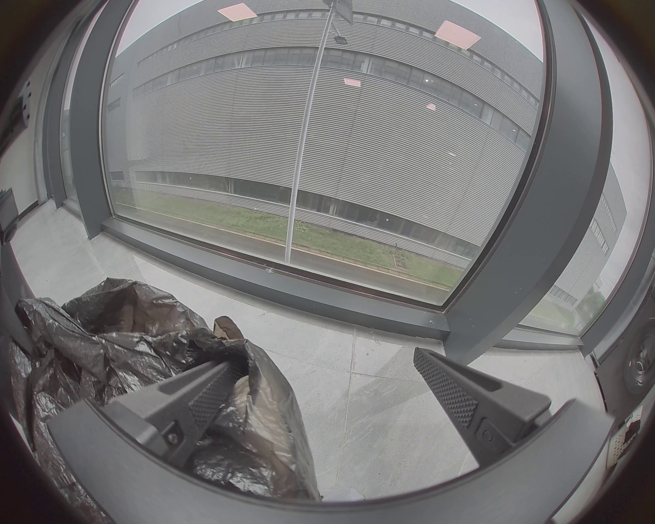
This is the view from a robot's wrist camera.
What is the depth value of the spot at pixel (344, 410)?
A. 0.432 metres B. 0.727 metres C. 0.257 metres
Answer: C.
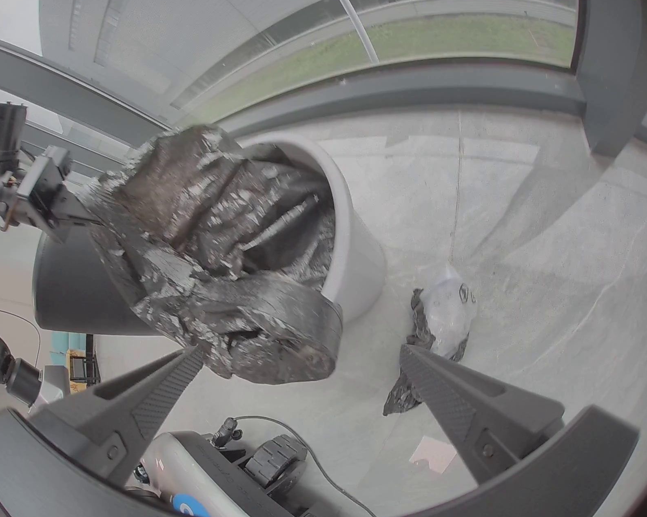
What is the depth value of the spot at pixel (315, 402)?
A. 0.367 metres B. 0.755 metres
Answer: A.
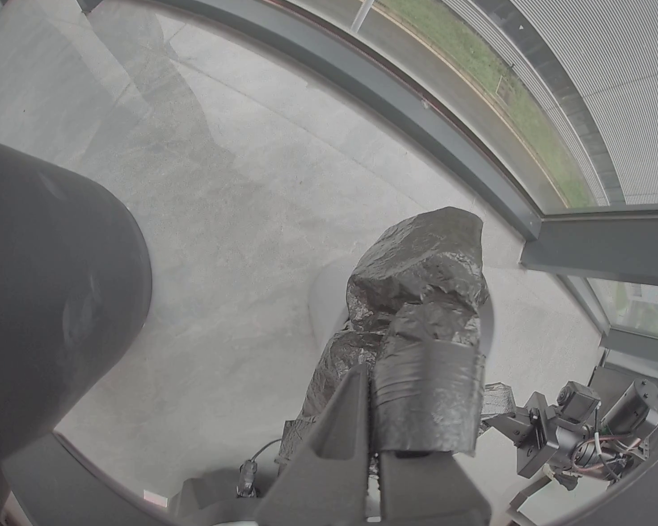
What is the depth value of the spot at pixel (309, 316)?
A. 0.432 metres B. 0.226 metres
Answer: A.
